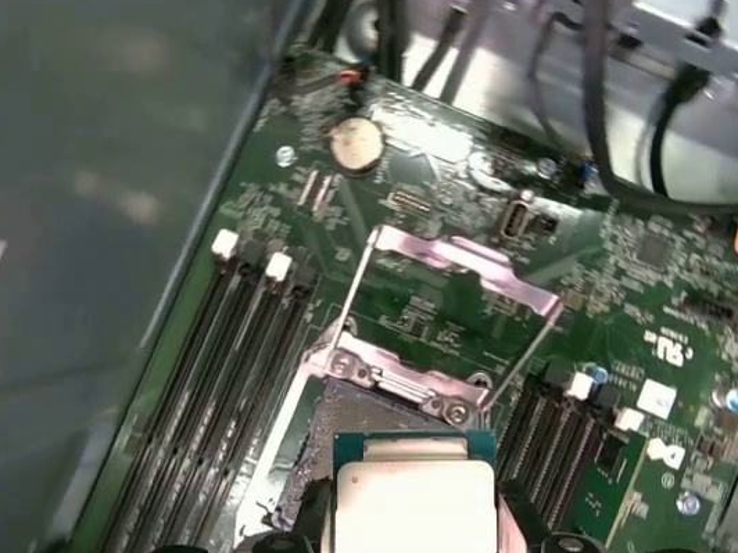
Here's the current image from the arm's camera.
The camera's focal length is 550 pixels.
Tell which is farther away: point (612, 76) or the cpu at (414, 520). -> It's point (612, 76).
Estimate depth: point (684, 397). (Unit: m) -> It's about 0.210 m away.
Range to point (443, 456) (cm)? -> It's about 15.1 cm away.
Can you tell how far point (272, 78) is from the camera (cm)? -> Point (272, 78) sits about 21.1 cm away.
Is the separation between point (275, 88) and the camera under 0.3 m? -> Yes
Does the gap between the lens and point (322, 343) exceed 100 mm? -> Yes
